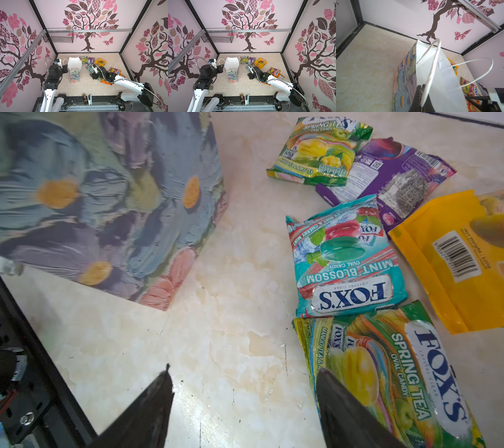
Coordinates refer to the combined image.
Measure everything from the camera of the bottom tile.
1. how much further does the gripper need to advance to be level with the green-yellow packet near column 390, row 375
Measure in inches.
2.4 inches.
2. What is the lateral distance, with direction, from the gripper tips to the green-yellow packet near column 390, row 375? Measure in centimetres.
14.9 centimetres to the right.
